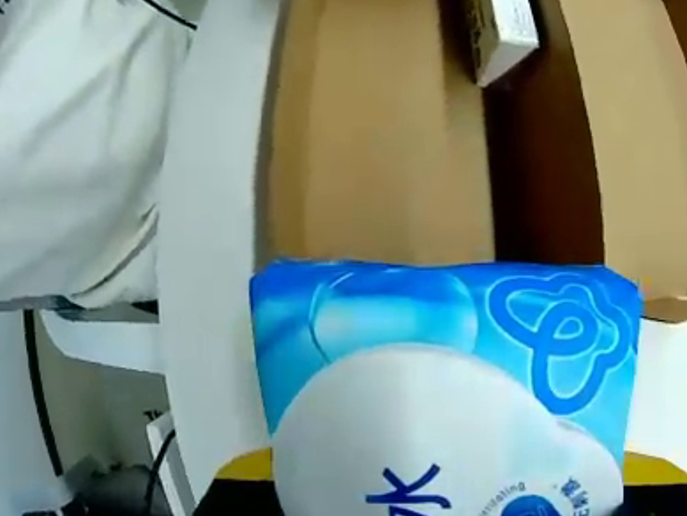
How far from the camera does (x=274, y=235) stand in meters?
0.155

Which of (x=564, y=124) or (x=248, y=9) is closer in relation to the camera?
(x=564, y=124)

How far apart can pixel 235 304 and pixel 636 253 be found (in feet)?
0.812

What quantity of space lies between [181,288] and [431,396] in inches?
9.17

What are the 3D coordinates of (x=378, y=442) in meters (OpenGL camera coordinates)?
(0.005, -0.032, -0.060)

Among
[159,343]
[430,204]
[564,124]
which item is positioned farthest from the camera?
[159,343]

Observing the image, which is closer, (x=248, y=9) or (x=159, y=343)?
(x=248, y=9)

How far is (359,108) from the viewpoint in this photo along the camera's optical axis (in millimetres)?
251

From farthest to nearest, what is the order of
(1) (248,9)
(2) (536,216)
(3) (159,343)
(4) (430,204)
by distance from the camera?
(3) (159,343), (1) (248,9), (4) (430,204), (2) (536,216)

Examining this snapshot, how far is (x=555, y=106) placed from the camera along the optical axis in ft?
0.589

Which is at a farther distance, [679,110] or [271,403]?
[679,110]

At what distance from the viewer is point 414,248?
23.9 centimetres

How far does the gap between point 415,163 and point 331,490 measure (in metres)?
0.220

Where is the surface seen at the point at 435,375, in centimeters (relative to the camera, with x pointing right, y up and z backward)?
(1.5, -2.0, -6.1)

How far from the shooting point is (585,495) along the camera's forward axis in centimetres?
5.2

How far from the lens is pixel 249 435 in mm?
239

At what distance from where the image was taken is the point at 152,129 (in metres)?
0.299

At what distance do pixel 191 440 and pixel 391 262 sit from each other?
0.655 feet

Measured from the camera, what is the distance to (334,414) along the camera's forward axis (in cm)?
6.3

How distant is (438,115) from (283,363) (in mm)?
227

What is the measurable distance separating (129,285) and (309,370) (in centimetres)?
34.2

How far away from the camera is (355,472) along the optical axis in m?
0.060

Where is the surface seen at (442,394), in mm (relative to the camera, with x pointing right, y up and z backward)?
(16, -24, -60)
